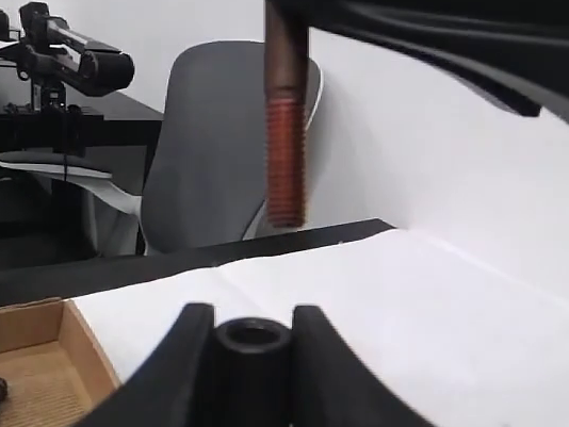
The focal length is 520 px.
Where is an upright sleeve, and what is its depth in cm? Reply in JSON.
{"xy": [252, 395], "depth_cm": 9.8}
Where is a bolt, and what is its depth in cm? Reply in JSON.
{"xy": [286, 128], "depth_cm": 11.0}
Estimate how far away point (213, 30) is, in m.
1.24
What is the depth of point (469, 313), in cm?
63.5
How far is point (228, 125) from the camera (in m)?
1.07
